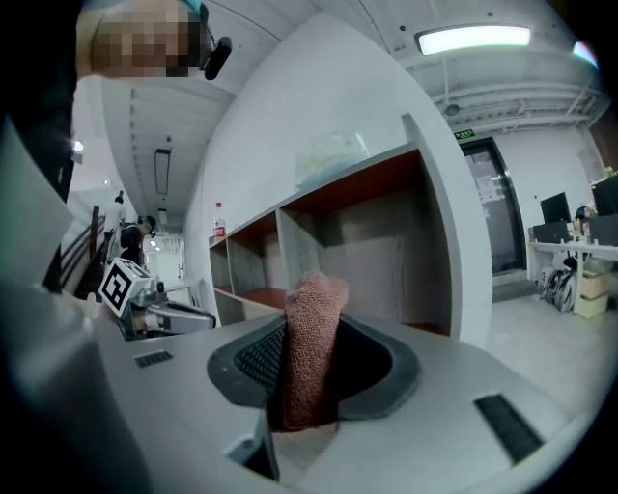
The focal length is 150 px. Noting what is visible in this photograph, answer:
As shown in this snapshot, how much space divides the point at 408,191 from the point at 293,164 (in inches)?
14.03

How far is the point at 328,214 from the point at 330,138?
19.0cm

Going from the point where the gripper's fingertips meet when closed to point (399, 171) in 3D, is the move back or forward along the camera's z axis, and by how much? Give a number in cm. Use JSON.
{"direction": "forward", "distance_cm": 7.1}

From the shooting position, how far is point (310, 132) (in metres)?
0.390

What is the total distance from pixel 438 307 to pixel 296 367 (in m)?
0.280

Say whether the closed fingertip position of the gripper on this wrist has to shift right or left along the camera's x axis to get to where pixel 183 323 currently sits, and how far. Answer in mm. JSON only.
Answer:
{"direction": "left", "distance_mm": 172}

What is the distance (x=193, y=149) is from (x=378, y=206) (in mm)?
2276

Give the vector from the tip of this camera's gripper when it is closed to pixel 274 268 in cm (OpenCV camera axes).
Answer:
(-12.8, 3.4, 41.0)

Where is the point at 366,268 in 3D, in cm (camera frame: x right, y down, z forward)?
(12.0, 5.3, 30.8)

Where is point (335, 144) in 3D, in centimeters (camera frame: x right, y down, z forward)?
(3.6, -15.2, 19.3)

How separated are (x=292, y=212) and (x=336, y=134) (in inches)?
6.77

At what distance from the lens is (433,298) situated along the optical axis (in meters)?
0.218

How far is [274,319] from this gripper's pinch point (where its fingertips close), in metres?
0.024

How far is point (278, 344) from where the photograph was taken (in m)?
0.085

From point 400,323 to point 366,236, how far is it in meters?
0.200

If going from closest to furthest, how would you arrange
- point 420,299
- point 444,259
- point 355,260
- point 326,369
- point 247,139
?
point 326,369, point 444,259, point 420,299, point 355,260, point 247,139

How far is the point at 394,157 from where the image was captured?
14.8 cm

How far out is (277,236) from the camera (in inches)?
19.65

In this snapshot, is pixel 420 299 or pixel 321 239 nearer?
pixel 420 299

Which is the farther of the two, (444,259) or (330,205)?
(330,205)

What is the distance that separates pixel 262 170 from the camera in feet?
1.845

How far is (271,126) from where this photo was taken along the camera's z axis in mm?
526

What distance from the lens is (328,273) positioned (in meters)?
0.370

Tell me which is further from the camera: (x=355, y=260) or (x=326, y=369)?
(x=355, y=260)

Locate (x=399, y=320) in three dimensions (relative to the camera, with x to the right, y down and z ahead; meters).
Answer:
(0.182, 0.159, 0.258)

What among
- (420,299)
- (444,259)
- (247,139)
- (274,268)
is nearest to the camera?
(444,259)

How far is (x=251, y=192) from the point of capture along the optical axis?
61.9cm
